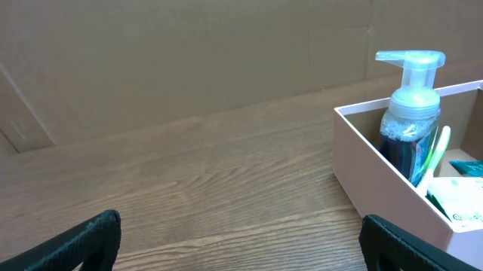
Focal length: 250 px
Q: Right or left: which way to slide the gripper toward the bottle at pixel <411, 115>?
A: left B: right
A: B
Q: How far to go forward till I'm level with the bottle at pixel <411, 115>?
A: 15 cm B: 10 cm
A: A
